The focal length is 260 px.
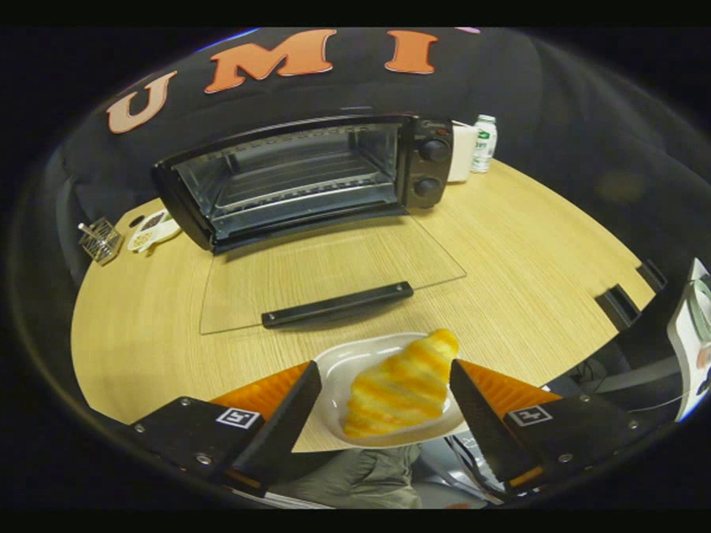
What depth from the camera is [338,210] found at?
1.169 ft

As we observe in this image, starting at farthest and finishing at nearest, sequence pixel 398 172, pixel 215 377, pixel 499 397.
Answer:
pixel 398 172 > pixel 215 377 > pixel 499 397

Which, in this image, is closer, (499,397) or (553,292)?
(499,397)

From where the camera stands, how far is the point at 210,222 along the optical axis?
30.9 centimetres

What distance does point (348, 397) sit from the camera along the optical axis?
20.0cm

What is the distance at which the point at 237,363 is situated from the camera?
235mm

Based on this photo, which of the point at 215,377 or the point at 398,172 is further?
the point at 398,172

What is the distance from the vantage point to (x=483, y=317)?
0.249m

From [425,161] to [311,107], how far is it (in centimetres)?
55.1

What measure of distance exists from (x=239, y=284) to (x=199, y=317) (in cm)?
7.4

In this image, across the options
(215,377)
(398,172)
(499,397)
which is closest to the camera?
(499,397)

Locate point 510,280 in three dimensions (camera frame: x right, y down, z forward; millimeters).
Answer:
(190, 18, 275)

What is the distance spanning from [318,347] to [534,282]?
0.279 m

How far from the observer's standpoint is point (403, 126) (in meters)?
0.262

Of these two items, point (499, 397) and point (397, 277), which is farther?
point (397, 277)

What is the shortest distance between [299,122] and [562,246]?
17.03 inches

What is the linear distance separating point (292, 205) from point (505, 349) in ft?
1.130

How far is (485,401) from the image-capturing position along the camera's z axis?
85 mm

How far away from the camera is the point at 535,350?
0.215 m

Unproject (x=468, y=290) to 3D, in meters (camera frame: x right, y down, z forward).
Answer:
(0.128, 0.030, 0.272)

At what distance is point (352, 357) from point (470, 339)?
121mm

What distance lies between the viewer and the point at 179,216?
26.2 cm

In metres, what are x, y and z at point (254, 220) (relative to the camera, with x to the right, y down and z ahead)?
(-0.147, -0.076, 0.348)
